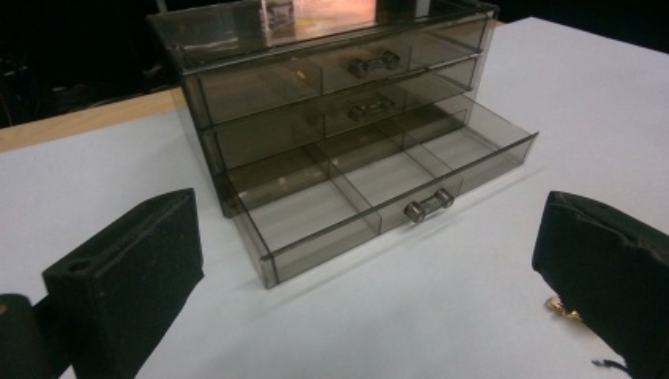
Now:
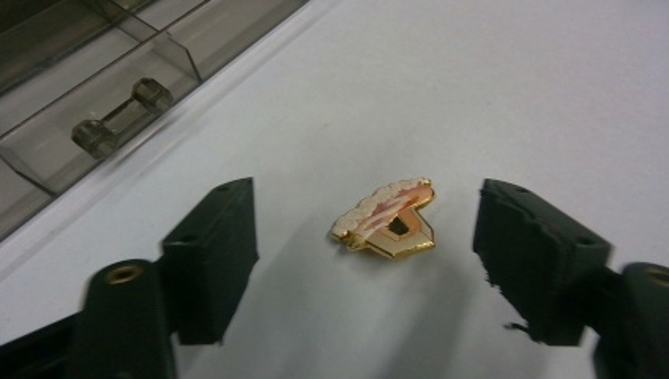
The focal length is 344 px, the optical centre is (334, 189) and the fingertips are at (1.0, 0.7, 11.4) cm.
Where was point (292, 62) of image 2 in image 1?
[513, 199]
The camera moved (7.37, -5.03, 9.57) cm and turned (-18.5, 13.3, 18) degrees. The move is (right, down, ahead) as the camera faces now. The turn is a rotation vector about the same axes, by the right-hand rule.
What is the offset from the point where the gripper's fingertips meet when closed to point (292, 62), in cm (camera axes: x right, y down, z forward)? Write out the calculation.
Match in image 1: (513, 199)
Lens distortion: small
Corrected for the turn = (513, 199) rotated by (18.5, -13.3, -18) degrees = (407, 47)
Shift in x = 407 - 292 = 115 px
Pixels from centre = 407 - 334 = 73 px
Depth = (focal length · move right - pixels from centre · move ahead) / shift = (344 · 7.37 - 73 · 9.57) / 115 = (2535.28 - 698.61) / 115 = 1836.67 / 115 = 16.0 cm
Right of the camera = (x - centre x) · depth / focal length = (292 - 334) · 16.0 / 344 = -2.0 cm
Down from the camera = (y - centre y) · depth / focal length = (62 - 189) · 16.0 / 344 = -5.9 cm
From the fingertips = (right, down, depth) - fingertips = (-2.0, -5.9, 16.0) - (1.0, 0.7, 11.4) = (-3.0, -6.6, 4.6) cm
Between the fingers? no
